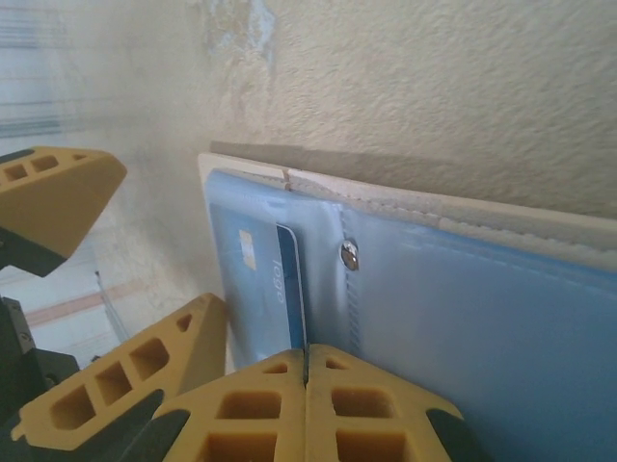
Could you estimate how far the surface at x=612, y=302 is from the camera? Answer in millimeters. 49 millimeters.
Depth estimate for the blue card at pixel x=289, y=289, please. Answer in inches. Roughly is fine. 4 inches.
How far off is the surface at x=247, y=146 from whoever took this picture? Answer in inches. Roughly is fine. 5 inches.
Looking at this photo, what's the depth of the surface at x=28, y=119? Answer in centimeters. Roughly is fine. 54 centimeters.
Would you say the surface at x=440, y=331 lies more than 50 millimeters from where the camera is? Yep.
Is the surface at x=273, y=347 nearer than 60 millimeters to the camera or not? Nope.
